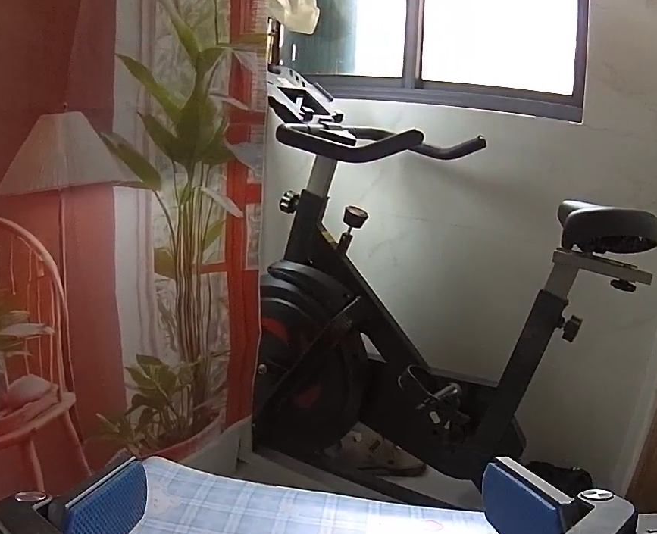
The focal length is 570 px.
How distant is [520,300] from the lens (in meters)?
1.334

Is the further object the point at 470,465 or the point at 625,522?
the point at 470,465

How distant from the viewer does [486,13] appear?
143.1 centimetres

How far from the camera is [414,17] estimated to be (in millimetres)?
1510

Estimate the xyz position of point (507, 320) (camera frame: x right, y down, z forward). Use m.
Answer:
(0.449, 0.127, 1.363)

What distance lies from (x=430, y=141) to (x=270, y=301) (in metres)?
0.555

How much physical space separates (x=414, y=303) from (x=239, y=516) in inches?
38.95

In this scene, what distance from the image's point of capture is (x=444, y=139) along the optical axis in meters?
1.356

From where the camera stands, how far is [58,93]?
29.93 inches

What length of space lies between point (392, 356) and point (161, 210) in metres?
0.586

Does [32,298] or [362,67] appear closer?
[32,298]

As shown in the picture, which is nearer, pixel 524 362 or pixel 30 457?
pixel 30 457

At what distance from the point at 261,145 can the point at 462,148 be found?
0.458 meters

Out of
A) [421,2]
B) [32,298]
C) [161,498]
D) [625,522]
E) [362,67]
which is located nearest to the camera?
[625,522]

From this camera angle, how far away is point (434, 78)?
1.546 m

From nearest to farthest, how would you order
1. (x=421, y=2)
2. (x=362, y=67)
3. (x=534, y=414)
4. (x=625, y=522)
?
(x=625, y=522)
(x=534, y=414)
(x=421, y=2)
(x=362, y=67)

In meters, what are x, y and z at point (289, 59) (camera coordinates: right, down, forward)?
(-0.121, -0.670, 1.730)

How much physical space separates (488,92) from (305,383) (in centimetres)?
91.0

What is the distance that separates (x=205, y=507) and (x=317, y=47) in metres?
1.477

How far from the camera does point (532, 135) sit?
1.244 metres

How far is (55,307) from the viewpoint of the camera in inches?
32.59

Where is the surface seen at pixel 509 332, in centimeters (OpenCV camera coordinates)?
(45.6, 15.9, 136.3)

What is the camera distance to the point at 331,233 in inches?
52.05
